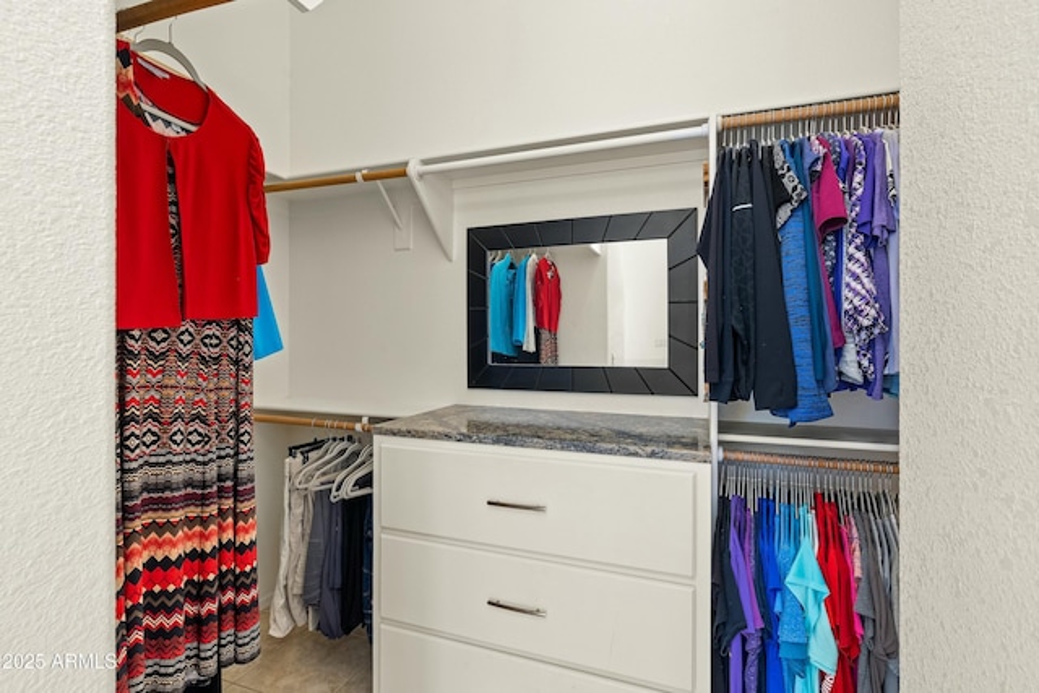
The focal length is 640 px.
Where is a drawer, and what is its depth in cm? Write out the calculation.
Pixel: (554, 497)
Opposite edges: (379, 481), (710, 533)
Span in pixels = √((710 - 379)² + (533 - 481)²) = 335 px
Physical span ≈ 83.9 cm
Depth = focal length × physical span / span in pixels = 640 × 83.9 / 335 = 160.3 cm
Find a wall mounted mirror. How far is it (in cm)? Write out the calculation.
Pixel: (591, 307)
Opposite edges: (469, 314), (695, 296)
Span in pixels = √((695 - 469)² + (314 - 296)²) = 227 px
Physical span ≈ 72.3 cm
Depth = focal length × physical span / span in pixels = 640 × 72.3 / 227 = 203.8 cm
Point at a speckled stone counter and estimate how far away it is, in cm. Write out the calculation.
Pixel: (560, 430)
Opposite edges: (379, 424), (707, 440)
Span in pixels = √((707 - 379)² + (440 - 424)²) = 328 px
Physical span ≈ 89.2 cm
Depth = focal length × physical span / span in pixels = 640 × 89.2 / 328 = 174.0 cm
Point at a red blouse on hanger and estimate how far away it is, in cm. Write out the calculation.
Pixel: (200, 202)
Opposite edges: (174, 75), (194, 318)
Span in pixels = √((194 - 174)² + (318 - 75)²) = 244 px
Physical span ≈ 47.9 cm
Depth = focal length × physical span / span in pixels = 640 × 47.9 / 244 = 125.6 cm
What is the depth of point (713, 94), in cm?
189.7
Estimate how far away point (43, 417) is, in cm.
62.7
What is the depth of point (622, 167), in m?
2.00
